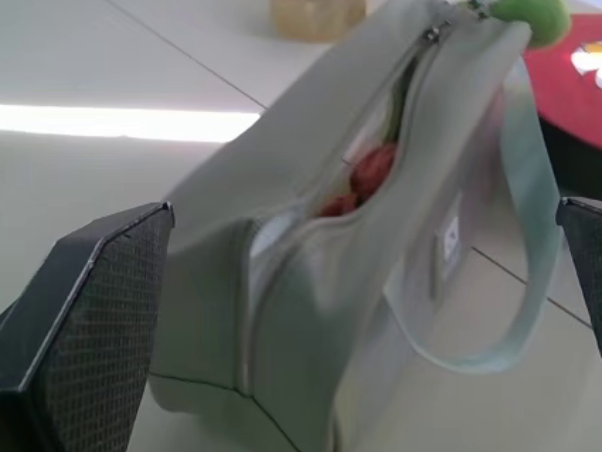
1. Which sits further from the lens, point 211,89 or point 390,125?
point 211,89
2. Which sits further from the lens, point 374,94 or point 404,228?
point 374,94
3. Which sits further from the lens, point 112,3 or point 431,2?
point 112,3
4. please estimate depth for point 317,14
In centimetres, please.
47.1
